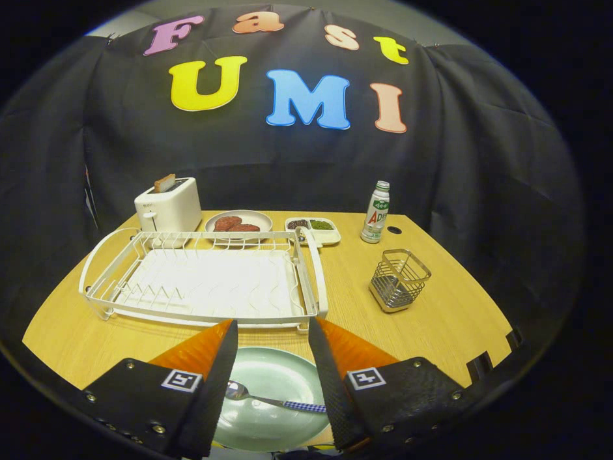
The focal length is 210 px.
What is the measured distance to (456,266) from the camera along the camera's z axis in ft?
1.628

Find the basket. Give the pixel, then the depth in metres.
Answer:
(399,280), 0.337 metres

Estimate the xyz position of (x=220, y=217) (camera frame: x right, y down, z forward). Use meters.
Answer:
(-0.262, -0.047, 0.617)

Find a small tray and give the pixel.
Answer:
(313, 229)

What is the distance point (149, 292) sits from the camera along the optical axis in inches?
12.27

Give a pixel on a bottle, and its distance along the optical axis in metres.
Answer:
(376, 213), 0.553 metres

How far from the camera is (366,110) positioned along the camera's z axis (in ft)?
2.562

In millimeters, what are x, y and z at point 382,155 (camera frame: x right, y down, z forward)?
(355, -388, 881)

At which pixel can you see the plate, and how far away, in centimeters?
[270,386], 19.6 centimeters

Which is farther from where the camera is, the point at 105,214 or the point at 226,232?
the point at 105,214

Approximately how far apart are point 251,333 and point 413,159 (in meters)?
1.051

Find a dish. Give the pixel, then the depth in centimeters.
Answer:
(238, 223), 60.4 centimeters

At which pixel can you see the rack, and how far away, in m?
(205, 279), 0.377 m

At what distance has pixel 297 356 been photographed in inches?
9.26

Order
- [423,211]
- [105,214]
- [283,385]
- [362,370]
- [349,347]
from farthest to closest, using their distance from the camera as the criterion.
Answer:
1. [423,211]
2. [105,214]
3. [283,385]
4. [349,347]
5. [362,370]

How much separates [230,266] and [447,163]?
1.081m

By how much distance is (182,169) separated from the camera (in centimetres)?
68.9

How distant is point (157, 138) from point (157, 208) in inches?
18.41

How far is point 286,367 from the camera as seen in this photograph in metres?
0.228

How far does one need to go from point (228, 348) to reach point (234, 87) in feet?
2.953

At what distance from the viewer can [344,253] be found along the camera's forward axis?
1.773ft

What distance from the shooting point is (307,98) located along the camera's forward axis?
703 millimetres

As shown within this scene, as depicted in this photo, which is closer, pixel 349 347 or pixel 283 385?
pixel 349 347
